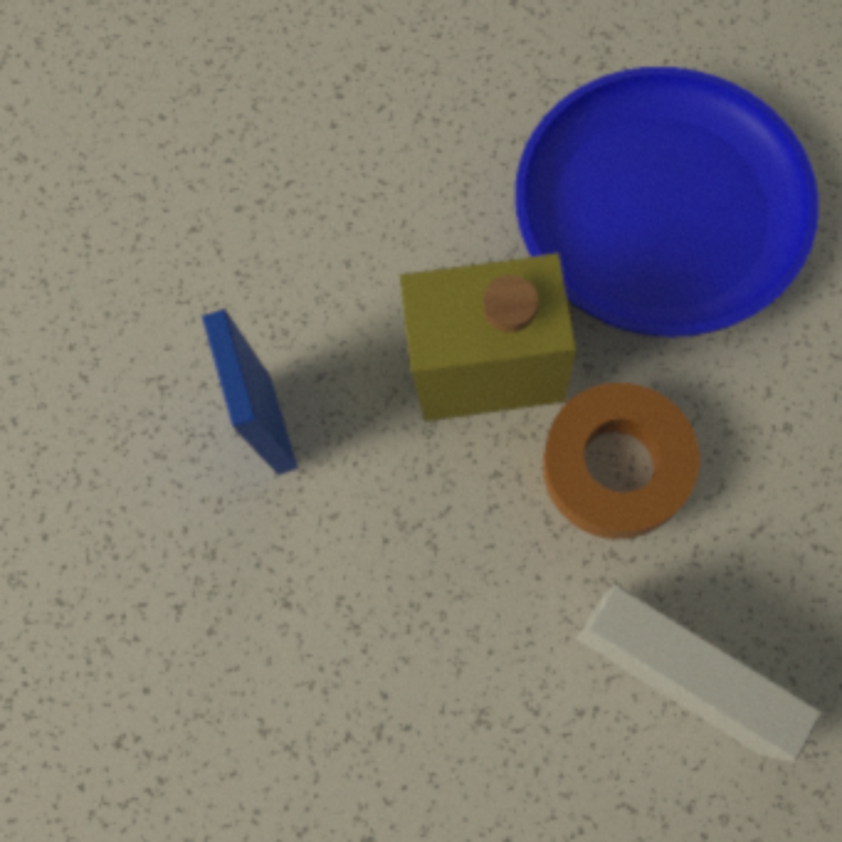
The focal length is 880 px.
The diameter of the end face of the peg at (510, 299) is 2.1 cm.
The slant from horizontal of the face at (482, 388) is 90 deg.
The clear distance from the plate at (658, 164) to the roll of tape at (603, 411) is 2.5 cm.
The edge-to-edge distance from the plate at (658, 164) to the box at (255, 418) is 12.7 cm.
